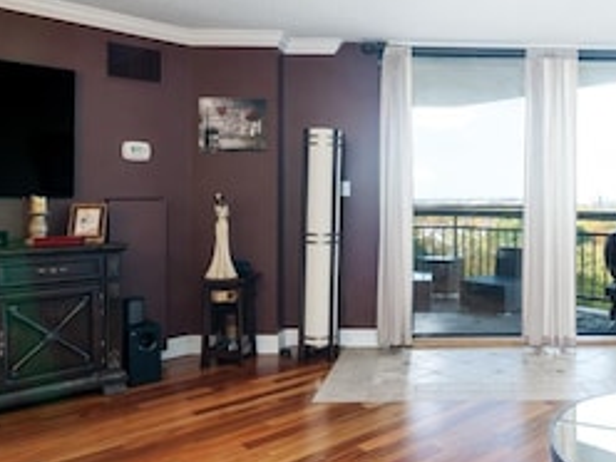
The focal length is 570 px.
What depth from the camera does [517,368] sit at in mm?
3646

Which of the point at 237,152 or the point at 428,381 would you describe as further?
the point at 237,152

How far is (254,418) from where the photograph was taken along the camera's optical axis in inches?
125

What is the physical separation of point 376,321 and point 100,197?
2.08 metres

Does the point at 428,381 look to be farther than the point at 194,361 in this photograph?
No

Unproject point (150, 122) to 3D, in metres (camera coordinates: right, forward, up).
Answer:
(-0.99, 4.36, 0.77)

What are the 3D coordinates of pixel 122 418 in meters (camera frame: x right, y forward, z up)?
(-0.86, 3.34, -0.96)

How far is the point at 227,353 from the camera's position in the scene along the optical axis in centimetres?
423

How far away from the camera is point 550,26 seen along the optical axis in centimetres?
352

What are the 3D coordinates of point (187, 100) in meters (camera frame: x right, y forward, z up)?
(-0.77, 4.45, 0.96)

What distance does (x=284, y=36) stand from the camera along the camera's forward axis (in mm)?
4299

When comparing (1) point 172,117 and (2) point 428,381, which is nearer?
(2) point 428,381

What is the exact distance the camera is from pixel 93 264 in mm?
3770

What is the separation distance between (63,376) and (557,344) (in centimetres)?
323

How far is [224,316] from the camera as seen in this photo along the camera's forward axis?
430cm

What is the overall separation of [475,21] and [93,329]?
9.93ft

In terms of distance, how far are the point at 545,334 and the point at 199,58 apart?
10.8 ft

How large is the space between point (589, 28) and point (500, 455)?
9.38 ft

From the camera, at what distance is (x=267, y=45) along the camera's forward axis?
169 inches

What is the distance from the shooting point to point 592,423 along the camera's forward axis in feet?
5.69

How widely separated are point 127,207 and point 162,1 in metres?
1.39
